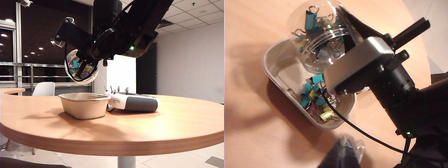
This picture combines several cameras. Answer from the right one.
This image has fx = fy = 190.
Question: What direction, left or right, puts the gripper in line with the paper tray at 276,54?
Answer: left

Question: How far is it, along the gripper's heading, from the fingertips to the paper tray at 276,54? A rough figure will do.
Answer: 0.25 m

